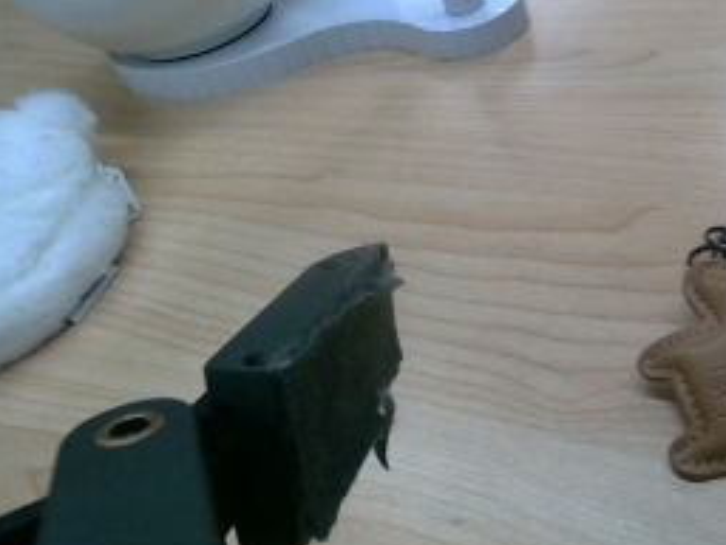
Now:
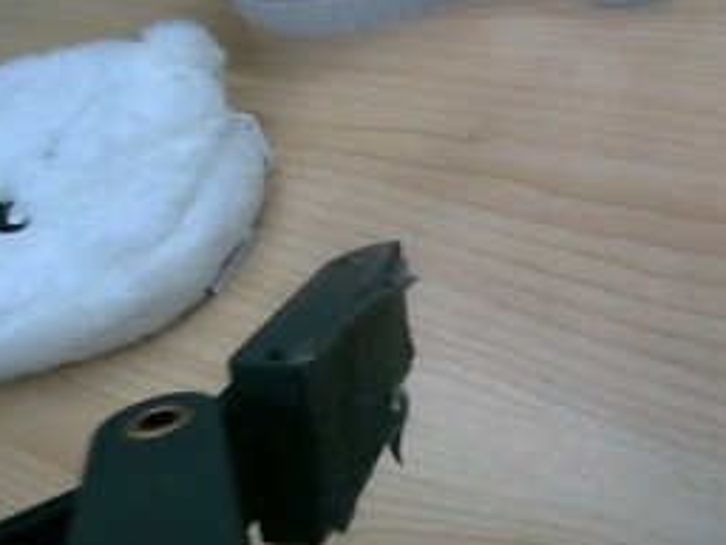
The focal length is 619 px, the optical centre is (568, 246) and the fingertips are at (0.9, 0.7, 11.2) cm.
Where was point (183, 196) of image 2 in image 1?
[42, 238]
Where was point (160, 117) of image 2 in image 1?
[24, 173]
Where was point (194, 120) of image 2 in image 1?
[57, 174]
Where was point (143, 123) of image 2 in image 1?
[8, 178]
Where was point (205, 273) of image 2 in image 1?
[63, 304]
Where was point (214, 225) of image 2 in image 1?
[72, 262]
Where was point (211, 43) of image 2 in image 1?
[82, 109]
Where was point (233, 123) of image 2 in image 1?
[99, 175]
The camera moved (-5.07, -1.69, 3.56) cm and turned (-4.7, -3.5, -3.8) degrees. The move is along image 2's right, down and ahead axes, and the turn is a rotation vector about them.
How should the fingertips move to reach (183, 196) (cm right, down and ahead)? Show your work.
Same point in image 1: (42, 238)
Lens distortion: small
Without the rotation = (42, 238) rotated by (4.7, 3.5, 3.8) degrees = (104, 156)
Shift in x = 104 − 183 = -79 px
Pixels from centre = 104 − 568 = -464 px
Depth = (focal length × move right − pixels from centre × move ahead) ÷ shift = (619 × (-5.07) − (-464) × 3.56) ÷ (-79) = (-3138.33 − (-1651.84)) ÷ (-79) = -1486.49 ÷ (-79) = 18.8 cm
Right of the camera ≈ -11.8 cm
Down from the camera ≈ -1.6 cm
Offset = (right, down, depth) − fingertips = (-11.8, -1.6, 18.8) − (0.9, 0.7, 11.2) = (-12.7, -2.3, 7.6) cm
Would the fingertips close on that exact spot? no
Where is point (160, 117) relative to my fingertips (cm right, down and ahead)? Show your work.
Same point in image 1: (24, 173)
Lens distortion: small
Without the rotation = (24, 173) rotated by (4.7, 3.5, 3.8) degrees = (88, 92)
Shift in x = 88 − 160 = -72 px
Pixels from centre = 88 − 568 = -480 px
Depth = (focal length × move right − pixels from centre × move ahead) ÷ shift = (619 × (-5.07) − (-480) × 3.56) ÷ (-72) = (-3138.33 − (-1708.8)) ÷ (-72) = -1429.53 ÷ (-72) = 19.9 cm
Right of the camera ≈ -13.3 cm
Down from the camera ≈ -4.2 cm
Offset = (right, down, depth) − fingertips = (-13.3, -4.2, 19.9) − (0.9, 0.7, 11.2) = (-14.2, -4.9, 8.7) cm
Would the fingertips close on that exact spot? no
